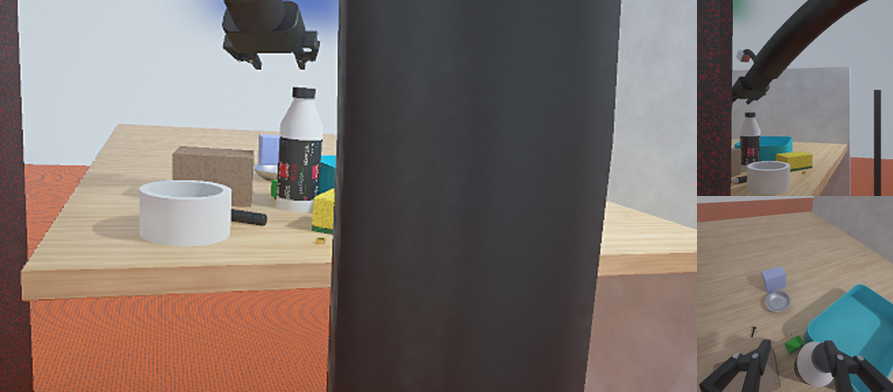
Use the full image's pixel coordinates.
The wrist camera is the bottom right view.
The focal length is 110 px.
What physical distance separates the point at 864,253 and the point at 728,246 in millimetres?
656

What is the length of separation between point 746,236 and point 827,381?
67.3 cm

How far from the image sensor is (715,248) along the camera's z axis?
500mm

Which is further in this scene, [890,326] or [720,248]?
[720,248]

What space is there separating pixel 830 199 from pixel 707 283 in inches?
33.04

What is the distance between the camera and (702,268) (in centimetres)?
41.9

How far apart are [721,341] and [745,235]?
20.88 inches

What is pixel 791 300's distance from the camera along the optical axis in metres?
0.36

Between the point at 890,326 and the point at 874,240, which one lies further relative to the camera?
the point at 874,240

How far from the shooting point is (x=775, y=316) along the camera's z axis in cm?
32.2

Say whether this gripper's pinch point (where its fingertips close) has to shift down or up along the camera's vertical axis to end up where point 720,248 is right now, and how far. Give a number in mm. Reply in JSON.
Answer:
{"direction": "up", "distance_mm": 253}

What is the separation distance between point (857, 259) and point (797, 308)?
0.40 m

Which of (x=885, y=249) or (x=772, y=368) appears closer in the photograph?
(x=772, y=368)

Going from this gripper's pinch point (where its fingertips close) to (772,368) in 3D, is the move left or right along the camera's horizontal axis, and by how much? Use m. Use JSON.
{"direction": "left", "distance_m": 0.042}

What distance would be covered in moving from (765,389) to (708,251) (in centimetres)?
56.3

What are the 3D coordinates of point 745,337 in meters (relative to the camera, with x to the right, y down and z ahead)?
(-0.124, 0.110, 0.281)

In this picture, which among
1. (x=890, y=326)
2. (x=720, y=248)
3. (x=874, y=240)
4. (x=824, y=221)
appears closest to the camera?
(x=890, y=326)

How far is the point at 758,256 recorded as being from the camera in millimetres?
487

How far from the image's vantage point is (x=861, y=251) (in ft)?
1.87

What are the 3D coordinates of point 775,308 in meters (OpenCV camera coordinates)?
(-0.058, 0.044, 0.331)

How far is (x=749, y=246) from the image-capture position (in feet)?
1.74

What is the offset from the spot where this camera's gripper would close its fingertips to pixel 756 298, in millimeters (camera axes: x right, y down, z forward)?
(-123, -34, 245)

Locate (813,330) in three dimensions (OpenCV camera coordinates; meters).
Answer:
(0.050, 0.098, 0.301)

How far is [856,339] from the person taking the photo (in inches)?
11.54

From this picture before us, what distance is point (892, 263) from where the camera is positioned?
522 mm

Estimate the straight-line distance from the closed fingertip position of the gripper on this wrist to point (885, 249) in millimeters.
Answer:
658

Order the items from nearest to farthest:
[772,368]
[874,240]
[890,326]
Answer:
1. [772,368]
2. [890,326]
3. [874,240]
